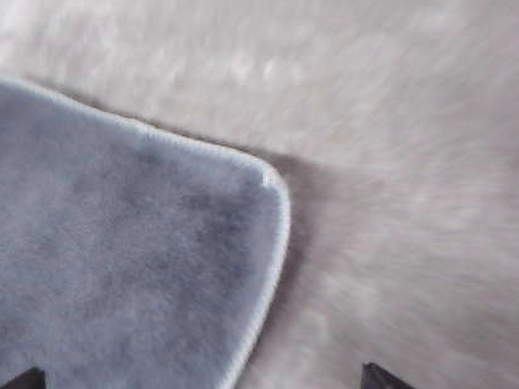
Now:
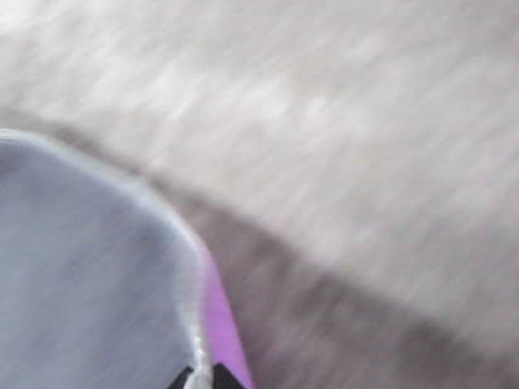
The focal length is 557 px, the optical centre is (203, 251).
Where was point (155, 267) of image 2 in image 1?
[151, 177]
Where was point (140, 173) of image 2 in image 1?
[140, 118]
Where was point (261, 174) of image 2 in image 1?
[232, 110]
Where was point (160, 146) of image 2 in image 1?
[155, 100]
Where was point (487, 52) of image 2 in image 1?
[370, 32]
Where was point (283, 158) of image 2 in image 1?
[248, 98]
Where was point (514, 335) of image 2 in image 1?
[382, 172]
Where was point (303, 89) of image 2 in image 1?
[261, 57]
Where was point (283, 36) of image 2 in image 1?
[248, 27]
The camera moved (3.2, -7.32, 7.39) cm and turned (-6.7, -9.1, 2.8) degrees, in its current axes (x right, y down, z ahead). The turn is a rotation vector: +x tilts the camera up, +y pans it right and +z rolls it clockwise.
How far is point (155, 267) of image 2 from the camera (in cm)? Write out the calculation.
Match in image 1: (151, 177)
Lens distortion: small
Without the rotation = (151, 177) rotated by (6.7, 9.1, -2.8) degrees = (234, 110)
Disparity in y = 110 − 267 = -157 px
Pixels from centre = 110 − 251 = -141 px
Depth = (focal length × move down − pixels from centre × move ahead) / disparity = (557 × (-7.32) − (-141) × 7.39) / (-157) = (-4077.24 − (-1041.99)) / (-157) = -3035.25 / (-157) = 19.3 cm
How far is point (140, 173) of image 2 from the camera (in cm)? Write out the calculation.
Match in image 1: (140, 118)
Lens distortion: small
Without the rotation = (140, 118) rotated by (6.7, 9.1, -2.8) degrees = (220, 49)
Disparity in y = 49 − 173 = -124 px
Pixels from centre = 49 − 251 = -202 px
Depth = (focal length × move down − pixels from centre × move ahead) / disparity = (557 × (-7.32) − (-202) × 7.39) / (-124) = (-4077.24 − (-1492.78)) / (-124) = -2584.46 / (-124) = 20.8 cm
